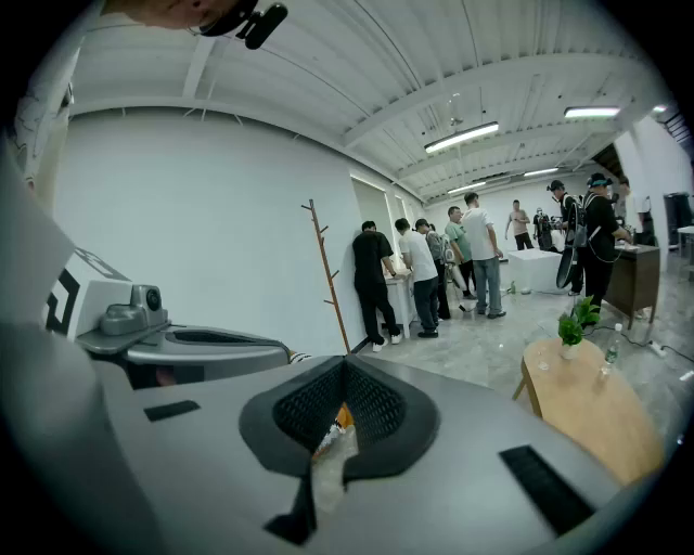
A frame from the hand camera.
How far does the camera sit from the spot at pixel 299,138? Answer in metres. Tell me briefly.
About 1.71 m.
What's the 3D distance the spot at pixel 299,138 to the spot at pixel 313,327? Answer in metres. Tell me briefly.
2.32 m
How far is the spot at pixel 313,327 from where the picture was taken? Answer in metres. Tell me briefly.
Somewhere near 1.54 m.
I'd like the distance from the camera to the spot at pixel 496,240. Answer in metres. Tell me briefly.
Somewhere near 1.56 m.
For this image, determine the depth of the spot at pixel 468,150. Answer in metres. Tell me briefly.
It's about 2.40 m away.
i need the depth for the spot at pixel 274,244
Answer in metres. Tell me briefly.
Approximately 1.36 m.
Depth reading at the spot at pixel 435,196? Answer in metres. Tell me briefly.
The spot at pixel 435,196 sits about 4.83 m away.
